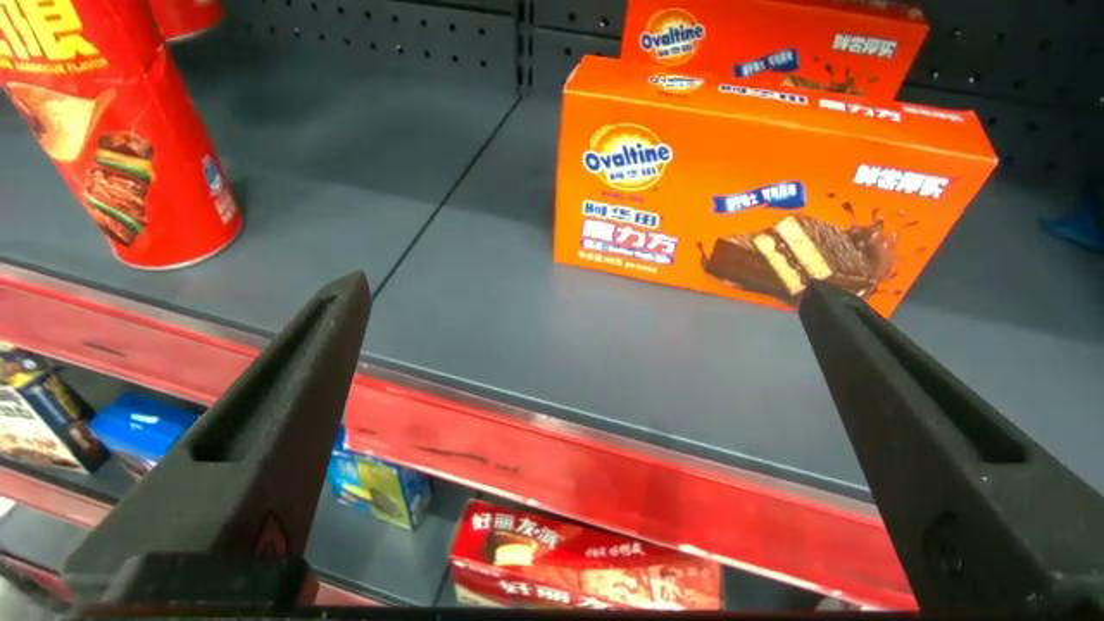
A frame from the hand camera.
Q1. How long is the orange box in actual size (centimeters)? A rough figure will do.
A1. 17 cm

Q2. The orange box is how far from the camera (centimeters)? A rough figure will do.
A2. 25 cm

